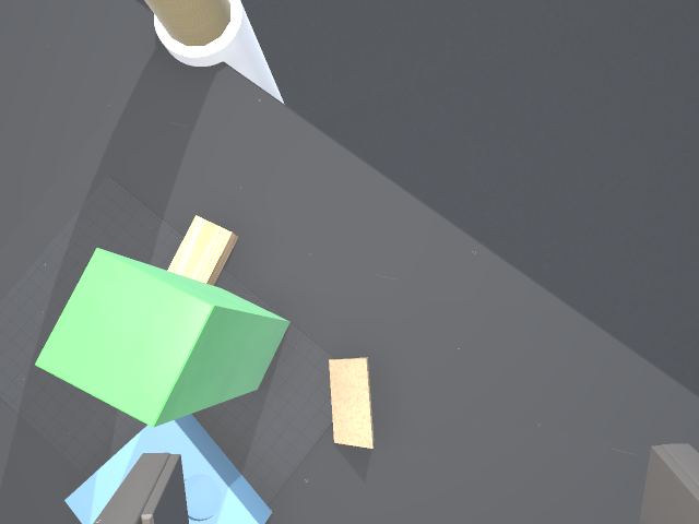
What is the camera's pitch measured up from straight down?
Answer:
9°
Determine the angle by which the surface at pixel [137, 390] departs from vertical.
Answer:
90°
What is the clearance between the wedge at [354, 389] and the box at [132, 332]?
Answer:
48 millimeters
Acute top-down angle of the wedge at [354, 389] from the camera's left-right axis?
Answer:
86°
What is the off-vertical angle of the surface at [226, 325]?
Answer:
0°
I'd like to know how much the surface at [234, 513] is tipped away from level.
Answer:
0°
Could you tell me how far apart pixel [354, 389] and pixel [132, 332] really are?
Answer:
240 millimeters
